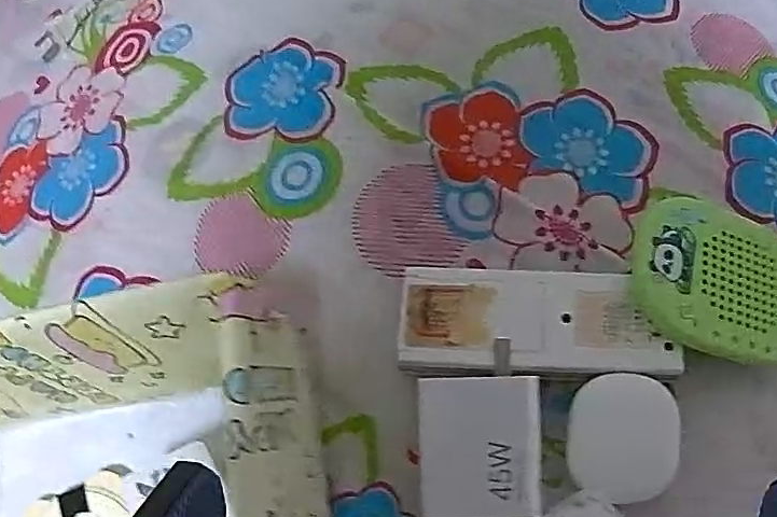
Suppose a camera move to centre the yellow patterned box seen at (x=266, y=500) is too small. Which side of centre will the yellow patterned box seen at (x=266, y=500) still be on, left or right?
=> left
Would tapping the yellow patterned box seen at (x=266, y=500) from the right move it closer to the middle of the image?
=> no
